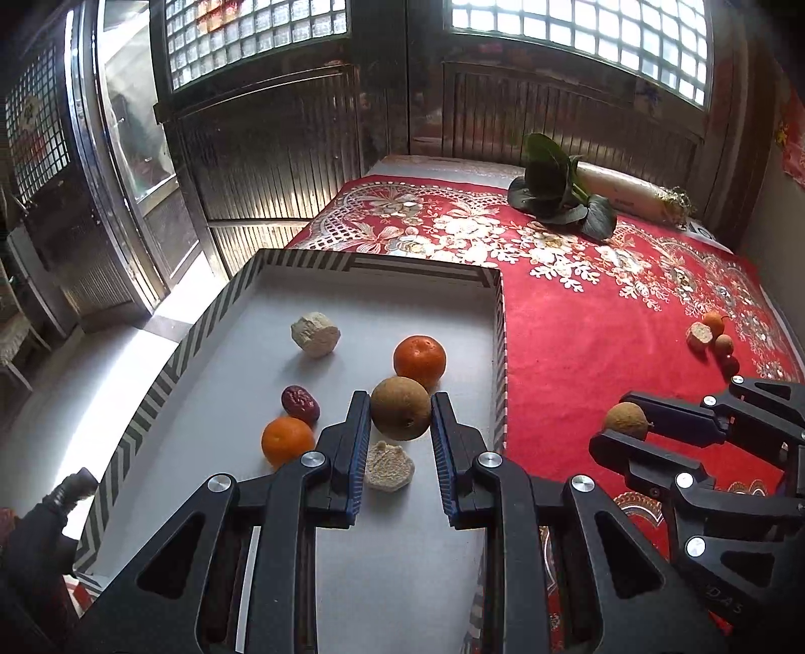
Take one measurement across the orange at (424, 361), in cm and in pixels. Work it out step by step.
True size ≈ 3.4 cm
Edge pixels: (397, 346), (444, 373)
Size in pixels = √((444 - 397)² + (373 - 346)²) = 54 px
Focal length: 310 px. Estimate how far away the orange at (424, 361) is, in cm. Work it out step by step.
Depth = focal length · true size / size in pixels = 310 · 3.4 / 54 = 19.5 cm
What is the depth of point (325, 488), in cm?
7.2
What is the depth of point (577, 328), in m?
0.239
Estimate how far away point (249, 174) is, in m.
0.755
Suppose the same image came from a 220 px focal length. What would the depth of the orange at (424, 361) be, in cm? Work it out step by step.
Depth = focal length · true size / size in pixels = 220 · 3.4 / 54 = 13.9 cm
